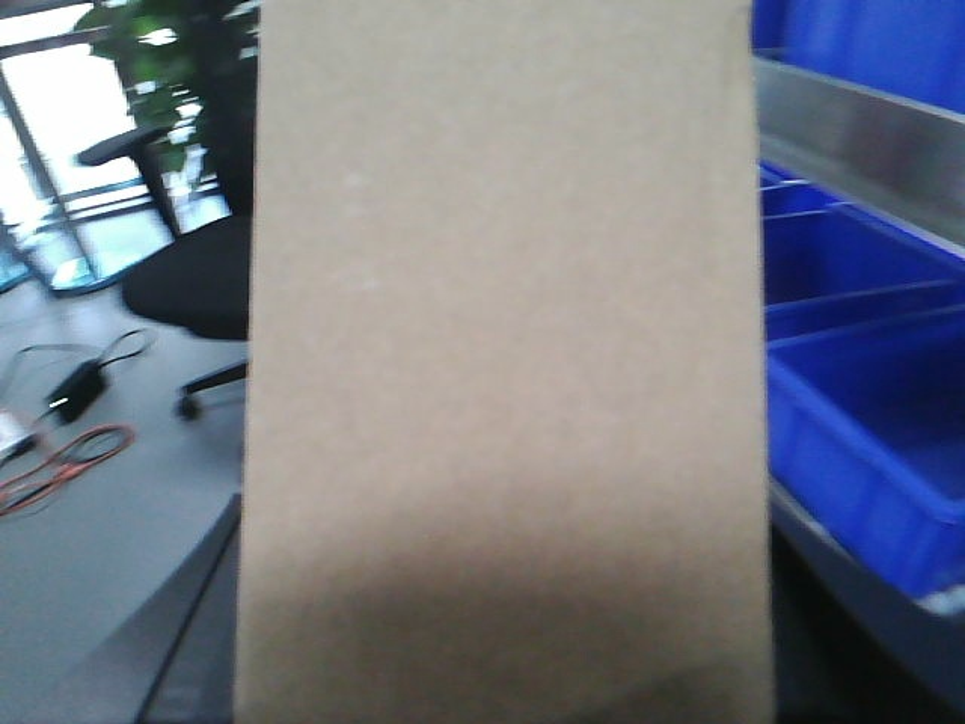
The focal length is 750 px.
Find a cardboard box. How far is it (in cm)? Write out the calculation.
Position in the image: (505, 347)
Opposite edges: (251, 362), (763, 362)
Apparent size = 763 - 251 = 512 px
Actual size: about 5.1 cm
Distance = focal length * actual size / apparent size = 750 * 5.1 / 512 = 7.5 cm
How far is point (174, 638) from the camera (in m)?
0.075
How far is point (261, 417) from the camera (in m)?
0.073
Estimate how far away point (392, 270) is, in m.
0.071
